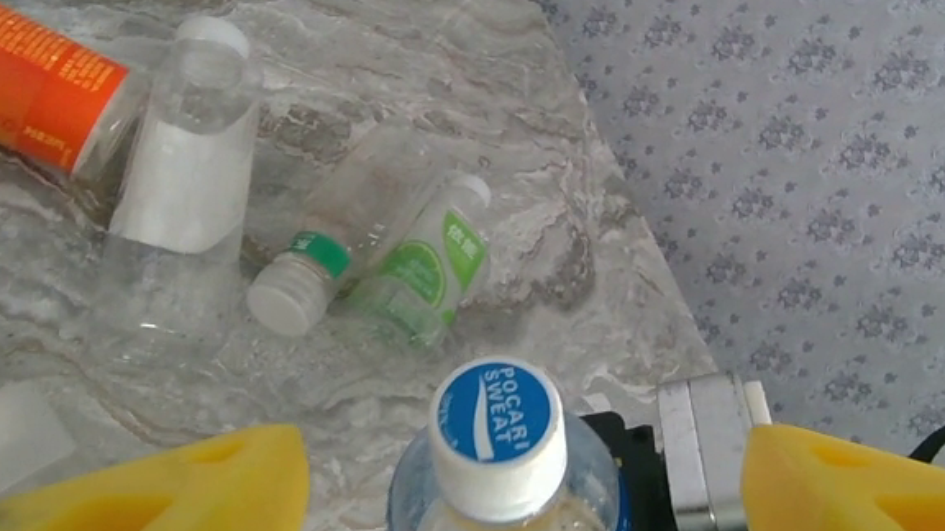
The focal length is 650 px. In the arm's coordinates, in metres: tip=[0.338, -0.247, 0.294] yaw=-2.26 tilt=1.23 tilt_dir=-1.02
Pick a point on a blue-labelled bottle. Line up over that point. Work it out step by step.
Blue-labelled bottle: at (509, 517)
Spot straight below the gripper: below the picture
Gap right in the picture ≈ 0.044 m
Gap up in the picture ≈ 0.008 m
Picture right, in the arm's axes = (cos(yaw), sin(yaw)) = (cos(-2.26), sin(-2.26)) = (-0.636, -0.772)
Picture up, in the arm's axes = (-sin(yaw), cos(yaw)) = (0.772, -0.636)
Move = gap right × picture right + gap up × picture up = 0.044 × (-0.636, -0.772) + 0.008 × (0.772, -0.636) = (-0.022, -0.039) m
New position = tip + move = (0.338, -0.247) + (-0.022, -0.039) = (0.316, -0.286) m
Distance to move = √((-0.022)² + (-0.039)²) = 0.045 m
Already lined up (within 0.02 m)? 0.045 ≥ 0.02, so no
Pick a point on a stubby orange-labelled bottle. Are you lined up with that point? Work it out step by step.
Stubby orange-labelled bottle: at (59, 104)
Spot straight below the gripper: below the picture
Gap right in the picture ≈ -0.084 m
Gap up in the picture ≈ 0.182 m
Picture right, in the arm's axes = (cos(yaw), sin(yaw)) = (cos(-2.26), sin(-2.26)) = (-0.636, -0.772)
Picture up, in the arm's axes = (-sin(yaw), cos(yaw)) = (0.772, -0.636)
Move = gap right × picture right + gap up × picture up = -0.084 × (-0.636, -0.772) + 0.182 × (0.772, -0.636) = (0.194, -0.051) m
New position = tip + move = (0.338, -0.247) + (0.194, -0.051) = (0.532, -0.298) m
Distance to move = √(0.194² + (-0.051)²) = 0.201 m
Lined up (within 0.02 m)? 0.201 ≥ 0.02, so no
